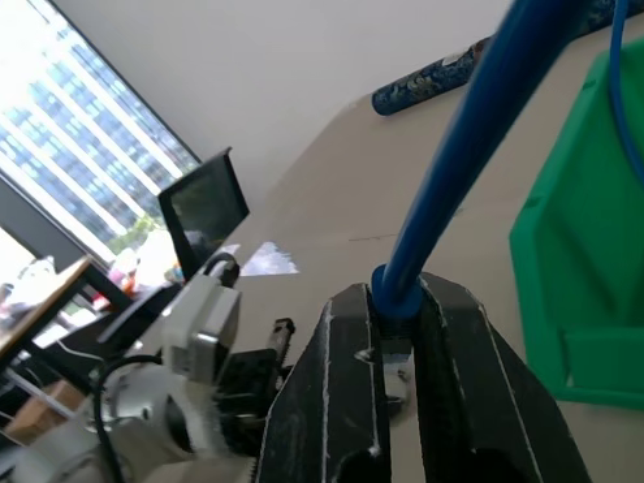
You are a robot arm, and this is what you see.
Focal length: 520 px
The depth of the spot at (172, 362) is 27.3 centimetres.
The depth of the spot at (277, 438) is 6.2 centimetres.
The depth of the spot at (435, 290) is 8.3 centimetres.
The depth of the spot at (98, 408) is 29.1 centimetres.
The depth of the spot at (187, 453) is 30.0 centimetres.
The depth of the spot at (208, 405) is 28.3 centimetres.
